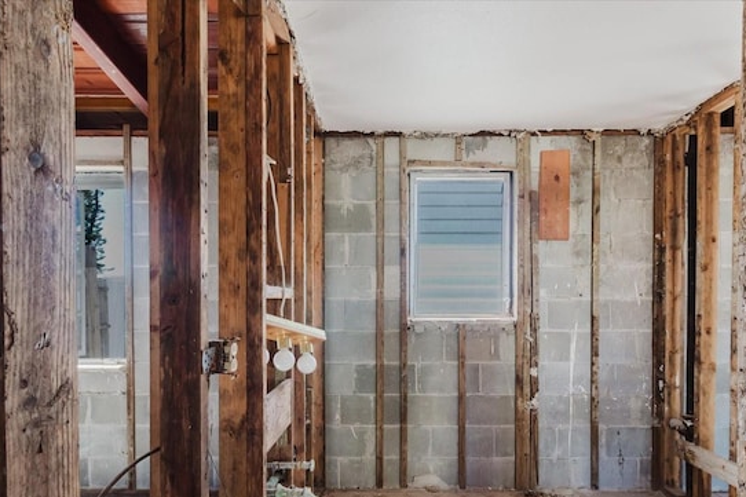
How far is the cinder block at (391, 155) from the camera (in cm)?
328.1
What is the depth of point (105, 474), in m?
3.244
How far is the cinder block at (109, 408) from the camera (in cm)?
324.2
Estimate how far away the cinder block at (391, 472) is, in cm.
327.7
